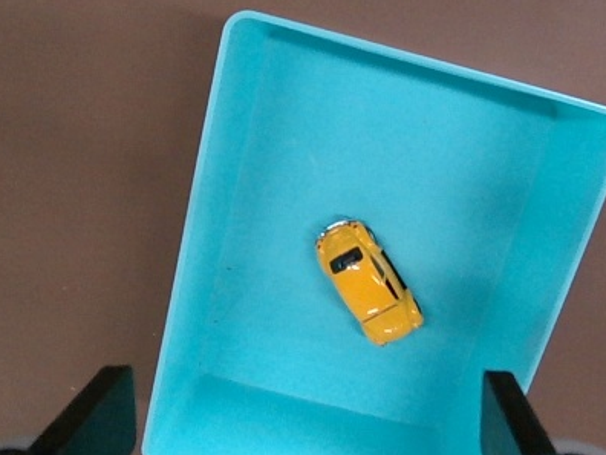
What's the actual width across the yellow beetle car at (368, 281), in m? 0.046
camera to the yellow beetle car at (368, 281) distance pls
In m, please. 0.441
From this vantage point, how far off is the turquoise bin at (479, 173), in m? 0.451
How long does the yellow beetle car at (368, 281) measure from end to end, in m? 0.103
